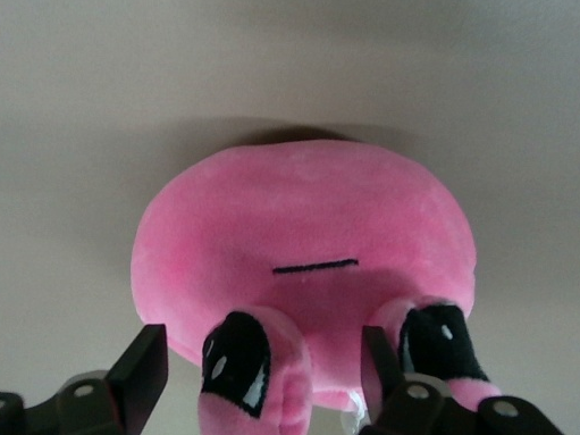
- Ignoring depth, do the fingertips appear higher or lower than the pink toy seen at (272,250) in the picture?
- Lower.
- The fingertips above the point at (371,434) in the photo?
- Yes.
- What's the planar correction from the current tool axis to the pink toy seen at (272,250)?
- 0.3 cm right; 3.7 cm up.
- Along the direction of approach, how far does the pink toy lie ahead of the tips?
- 2.2 cm.
